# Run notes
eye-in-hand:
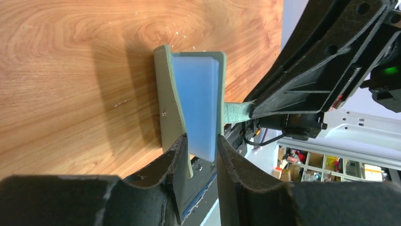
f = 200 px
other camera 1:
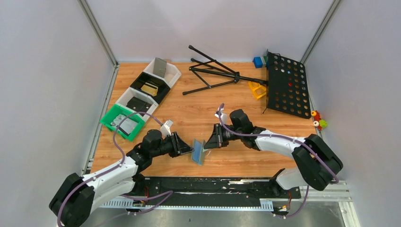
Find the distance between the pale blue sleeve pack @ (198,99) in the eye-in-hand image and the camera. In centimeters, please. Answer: 17
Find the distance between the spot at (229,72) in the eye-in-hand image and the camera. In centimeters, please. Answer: 35
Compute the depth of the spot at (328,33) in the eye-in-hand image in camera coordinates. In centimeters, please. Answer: 16
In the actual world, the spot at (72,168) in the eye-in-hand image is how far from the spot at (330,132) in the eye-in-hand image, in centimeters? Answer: 45
